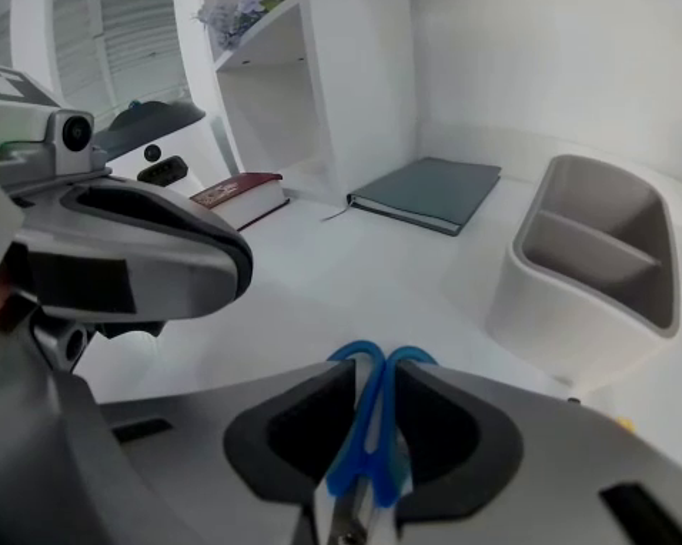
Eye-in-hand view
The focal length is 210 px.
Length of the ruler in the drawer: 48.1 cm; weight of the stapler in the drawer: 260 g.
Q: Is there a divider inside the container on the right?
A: Yes, a divider splits the container into compartments.
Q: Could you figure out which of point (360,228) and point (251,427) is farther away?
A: Point (360,228)
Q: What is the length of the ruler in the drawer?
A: 48.1 cm
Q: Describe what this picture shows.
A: A robot gripper holds blue-handled scissors above a white surface with a grey notebook, a red-covered book and a divided container, while another robotic arm reaches in from the left.
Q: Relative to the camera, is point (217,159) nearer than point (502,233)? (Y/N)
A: N
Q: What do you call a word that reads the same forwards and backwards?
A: A palindrome
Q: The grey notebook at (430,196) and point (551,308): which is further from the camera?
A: The grey notebook at (430,196)
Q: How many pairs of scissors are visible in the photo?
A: There is one pair of scissors.
